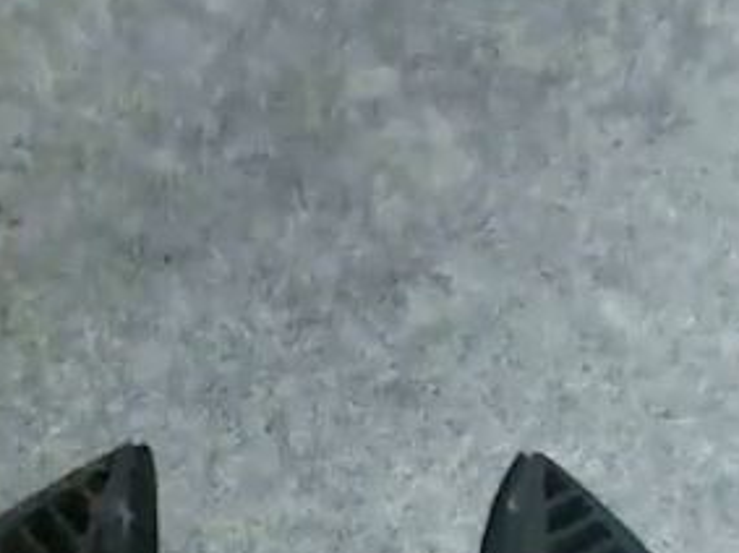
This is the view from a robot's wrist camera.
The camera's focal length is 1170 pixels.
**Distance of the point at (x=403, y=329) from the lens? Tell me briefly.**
Roughly 27.6 centimetres.

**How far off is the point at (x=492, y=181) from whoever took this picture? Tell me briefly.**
It's roughly 28.1 centimetres from the lens.

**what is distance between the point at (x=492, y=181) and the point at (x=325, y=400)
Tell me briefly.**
The distance is about 6.5 centimetres.

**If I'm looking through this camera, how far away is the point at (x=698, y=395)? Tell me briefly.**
The camera is 29.7 centimetres from the point at (x=698, y=395).

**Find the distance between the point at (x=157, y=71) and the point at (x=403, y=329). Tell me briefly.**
It comes to 8.2 centimetres.

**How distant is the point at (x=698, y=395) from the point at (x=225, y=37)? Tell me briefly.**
Best guess: 14.3 centimetres.

